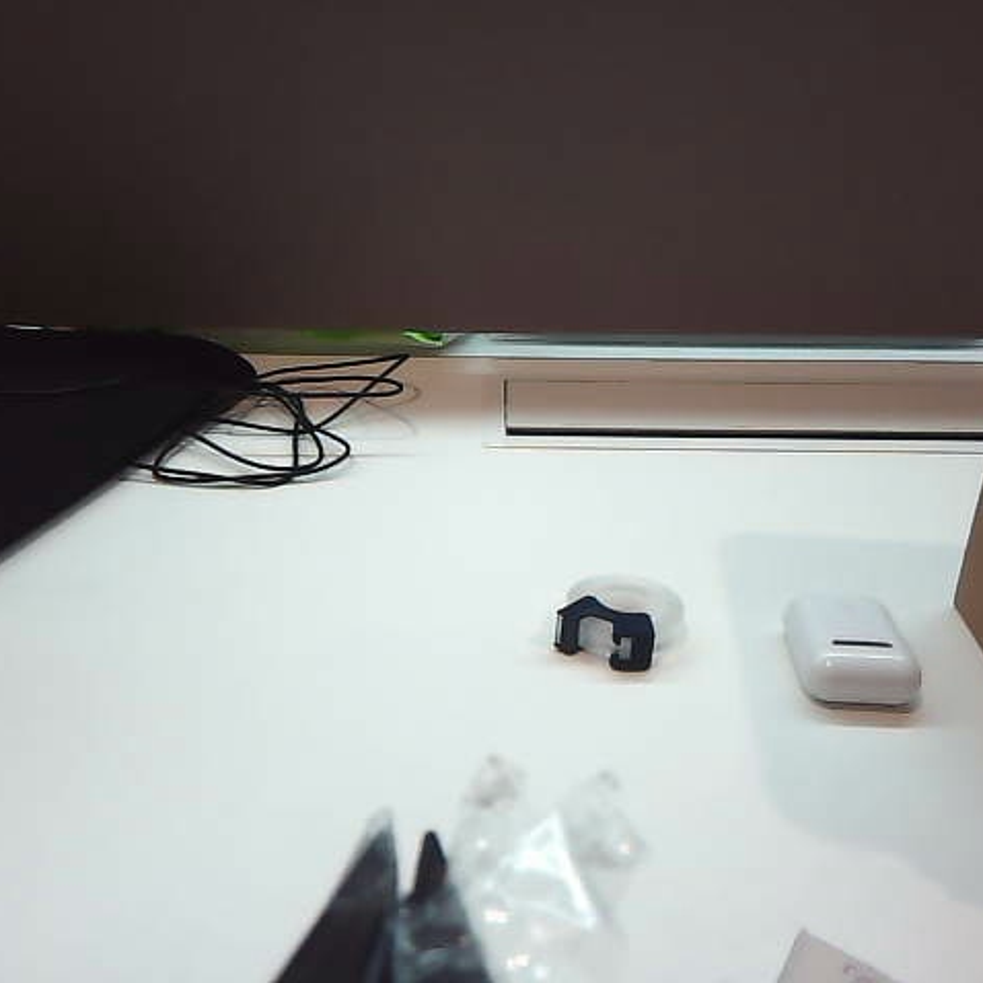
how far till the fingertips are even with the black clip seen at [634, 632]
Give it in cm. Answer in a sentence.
In the gripper's forward direction, the gap from the tips to the black clip seen at [634, 632] measures 23 centimetres.

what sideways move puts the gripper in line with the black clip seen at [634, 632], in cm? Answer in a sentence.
The horizontal offset in the image from the tool tip to the black clip seen at [634, 632] is 6 centimetres right.

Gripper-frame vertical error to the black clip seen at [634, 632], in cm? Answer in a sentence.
The gripper's vertical error to the black clip seen at [634, 632], expressed in its own frame, is 15 centimetres down.

